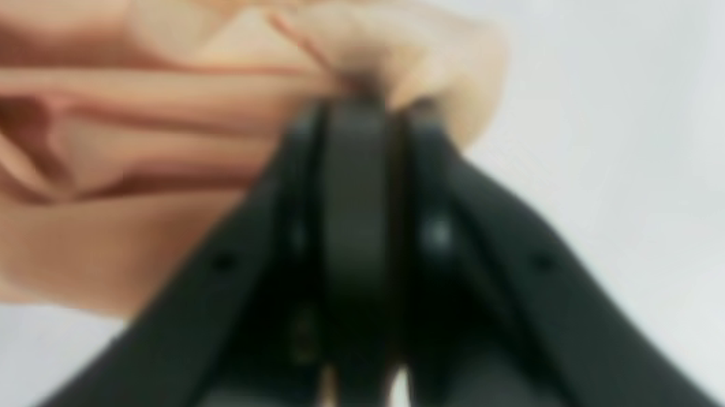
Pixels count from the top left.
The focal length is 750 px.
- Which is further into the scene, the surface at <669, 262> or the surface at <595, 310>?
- the surface at <669, 262>
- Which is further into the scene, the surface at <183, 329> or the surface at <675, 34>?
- the surface at <675, 34>
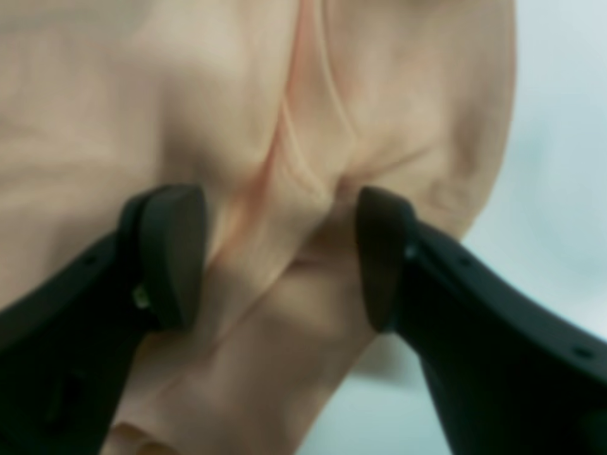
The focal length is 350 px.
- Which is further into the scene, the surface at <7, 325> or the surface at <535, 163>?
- the surface at <535, 163>
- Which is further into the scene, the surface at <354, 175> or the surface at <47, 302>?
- the surface at <354, 175>
